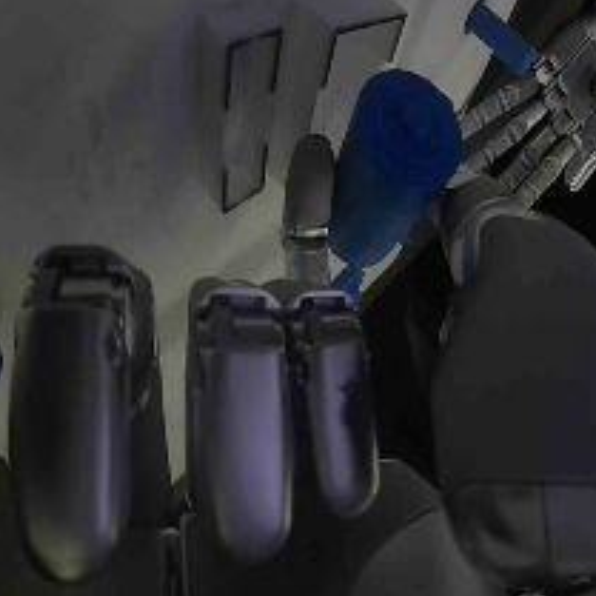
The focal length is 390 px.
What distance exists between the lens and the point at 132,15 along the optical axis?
78mm

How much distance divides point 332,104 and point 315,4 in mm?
42

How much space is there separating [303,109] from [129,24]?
8.1 cm

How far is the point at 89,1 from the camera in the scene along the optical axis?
6.8cm

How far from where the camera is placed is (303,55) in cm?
12.6

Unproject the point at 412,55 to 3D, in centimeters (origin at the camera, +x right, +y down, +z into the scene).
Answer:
(5.8, -10.2, 17.9)

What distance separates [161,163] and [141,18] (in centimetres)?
4.1

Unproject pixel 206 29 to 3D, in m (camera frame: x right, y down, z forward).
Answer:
(-0.027, -0.057, 0.094)

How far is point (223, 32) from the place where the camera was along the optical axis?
9.8cm

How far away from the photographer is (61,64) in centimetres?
7.3

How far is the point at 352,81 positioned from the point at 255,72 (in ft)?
0.165

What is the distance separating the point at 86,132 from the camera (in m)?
0.090

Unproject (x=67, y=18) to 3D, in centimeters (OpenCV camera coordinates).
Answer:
(-5.2, -4.5, 6.7)

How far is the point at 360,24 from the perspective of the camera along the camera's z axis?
0.128m

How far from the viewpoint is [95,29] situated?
0.242 ft

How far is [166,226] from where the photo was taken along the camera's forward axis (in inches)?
5.37
